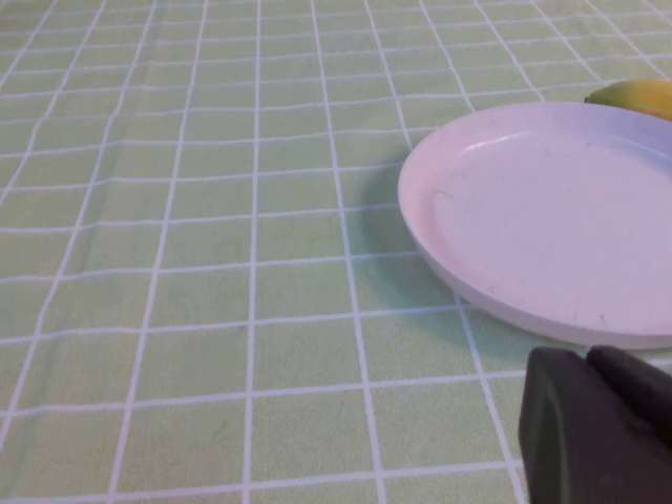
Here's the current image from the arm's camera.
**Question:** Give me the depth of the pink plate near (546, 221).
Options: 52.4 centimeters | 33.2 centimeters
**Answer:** 33.2 centimeters

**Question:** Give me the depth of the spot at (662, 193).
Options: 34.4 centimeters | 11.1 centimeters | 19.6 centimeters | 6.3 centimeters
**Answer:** 34.4 centimeters

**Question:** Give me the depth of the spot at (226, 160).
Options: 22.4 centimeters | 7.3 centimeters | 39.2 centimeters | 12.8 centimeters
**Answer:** 39.2 centimeters

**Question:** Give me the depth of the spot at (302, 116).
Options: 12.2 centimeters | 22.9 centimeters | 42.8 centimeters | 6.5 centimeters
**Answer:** 42.8 centimeters

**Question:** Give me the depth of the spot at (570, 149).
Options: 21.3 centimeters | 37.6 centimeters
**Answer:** 37.6 centimeters

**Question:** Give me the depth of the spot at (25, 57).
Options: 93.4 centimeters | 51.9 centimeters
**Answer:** 51.9 centimeters

